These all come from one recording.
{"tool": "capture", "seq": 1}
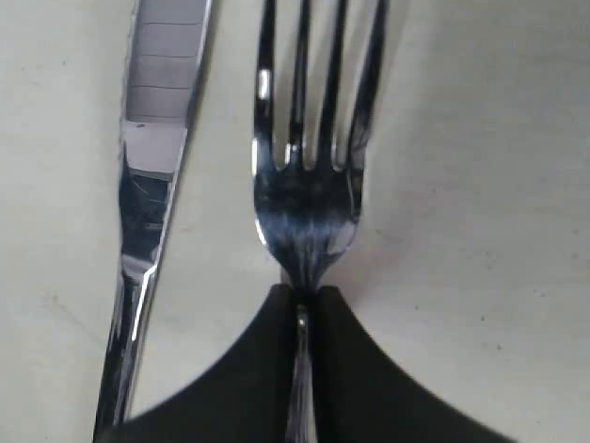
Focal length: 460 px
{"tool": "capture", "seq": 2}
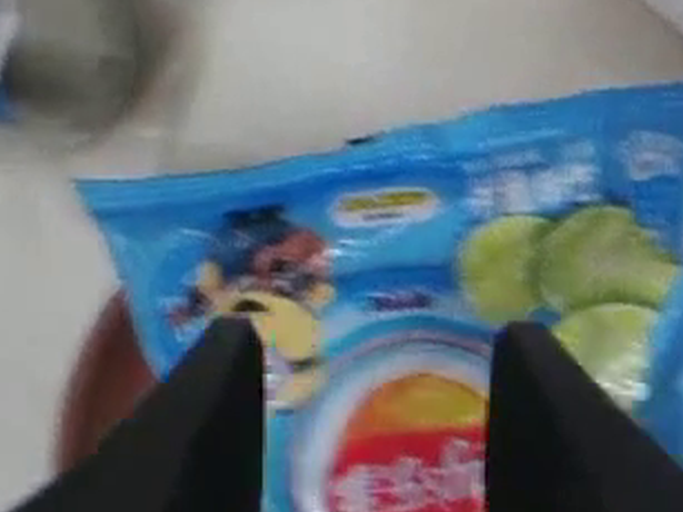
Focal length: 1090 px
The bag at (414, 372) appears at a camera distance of 0.216 m.
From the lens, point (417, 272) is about 0.216 m away.
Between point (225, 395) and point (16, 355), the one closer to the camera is point (225, 395).
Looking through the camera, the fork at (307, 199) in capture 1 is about 0.105 m away.
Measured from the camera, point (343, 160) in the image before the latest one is 0.104 m away.
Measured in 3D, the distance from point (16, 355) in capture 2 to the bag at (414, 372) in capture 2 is 0.111 m.
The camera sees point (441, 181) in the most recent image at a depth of 0.214 m.
